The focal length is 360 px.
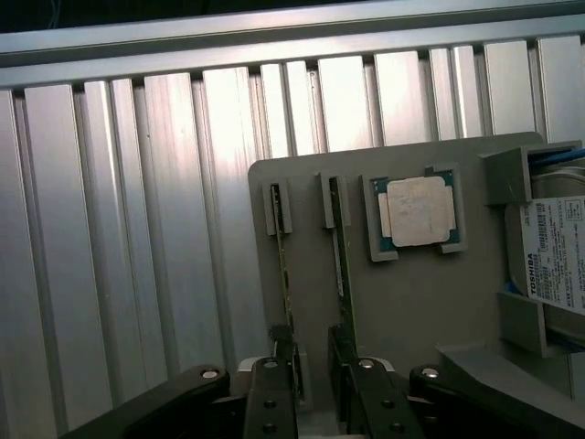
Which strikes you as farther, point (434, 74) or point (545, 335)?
point (434, 74)

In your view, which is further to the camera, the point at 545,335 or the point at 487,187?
the point at 487,187

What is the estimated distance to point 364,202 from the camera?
0.237 m

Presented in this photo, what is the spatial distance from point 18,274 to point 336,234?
0.216 metres

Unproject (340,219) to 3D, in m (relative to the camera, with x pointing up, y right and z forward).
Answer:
(0.002, 0.029, 0.215)

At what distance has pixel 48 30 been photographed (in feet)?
0.788

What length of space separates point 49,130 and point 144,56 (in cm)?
8.2

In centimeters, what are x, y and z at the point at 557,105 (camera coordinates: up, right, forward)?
(8.5, 19.1, 25.6)

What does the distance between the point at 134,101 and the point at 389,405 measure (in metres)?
0.246

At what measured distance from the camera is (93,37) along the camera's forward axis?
242 millimetres

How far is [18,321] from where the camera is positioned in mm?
242

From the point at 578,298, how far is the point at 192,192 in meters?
0.234

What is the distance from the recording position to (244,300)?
24.6 cm

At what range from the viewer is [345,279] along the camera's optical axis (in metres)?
0.223

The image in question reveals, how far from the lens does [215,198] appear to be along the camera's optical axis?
247 mm

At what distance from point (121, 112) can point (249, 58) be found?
9.5cm

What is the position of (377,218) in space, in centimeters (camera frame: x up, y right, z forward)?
(0.4, 5.5, 23.3)

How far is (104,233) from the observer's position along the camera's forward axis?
0.800 ft

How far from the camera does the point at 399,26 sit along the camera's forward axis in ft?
0.830

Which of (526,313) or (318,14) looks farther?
(318,14)

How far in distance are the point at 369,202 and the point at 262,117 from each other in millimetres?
94
